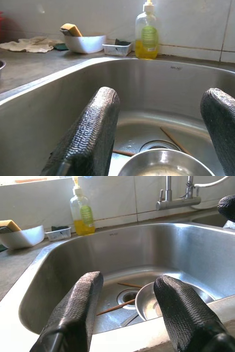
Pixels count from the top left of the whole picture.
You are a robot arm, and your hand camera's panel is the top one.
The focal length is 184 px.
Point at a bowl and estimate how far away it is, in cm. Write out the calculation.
Position in the image: (166, 169)
Edges: (121, 168), (208, 168)
Size in the image = 208 - 121 = 87 px
Physical size ≈ 15.0 cm
Distance from the camera = focal length × physical size / size in the image = 184 × 15.0 / 87 = 31.7 cm
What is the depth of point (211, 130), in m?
0.09
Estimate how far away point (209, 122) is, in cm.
9.4
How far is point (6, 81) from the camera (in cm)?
35.1
